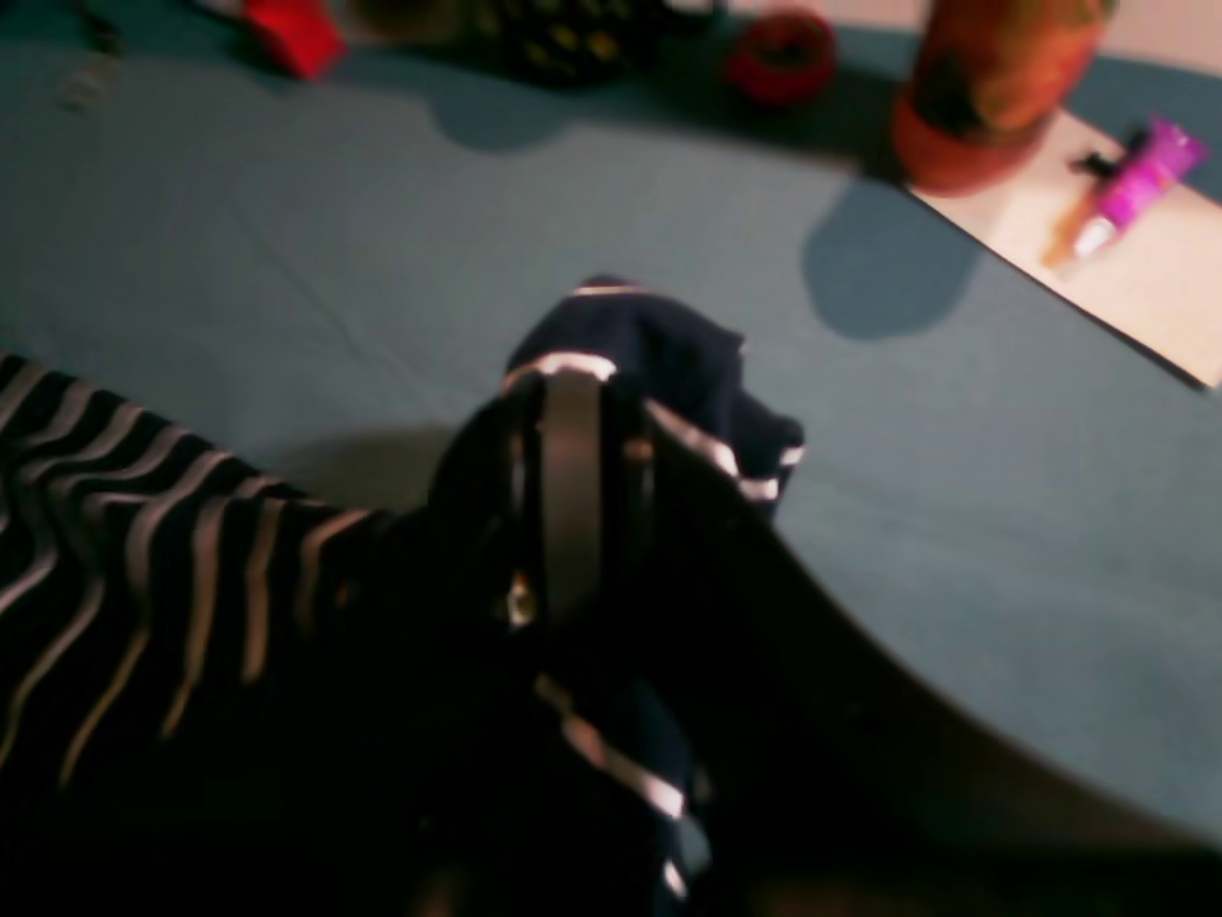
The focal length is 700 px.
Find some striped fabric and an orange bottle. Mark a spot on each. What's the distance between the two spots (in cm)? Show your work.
Striped fabric: at (56, 575), depth ≈ 28.0 cm
Orange bottle: at (1006, 49), depth ≈ 23.6 cm
Difference in the image plane ≈ 40.3 cm
Depth difference = 28.0 − 23.6 = 4.4 cm
Distance = √(difference in the image plane² + depth difference²) = √(40.3² + 4.4²) = 40.5 cm
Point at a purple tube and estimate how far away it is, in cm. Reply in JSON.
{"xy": [1153, 170], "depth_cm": 28.3}
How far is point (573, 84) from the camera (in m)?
0.350
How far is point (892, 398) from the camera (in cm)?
27.4
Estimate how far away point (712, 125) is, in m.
0.334
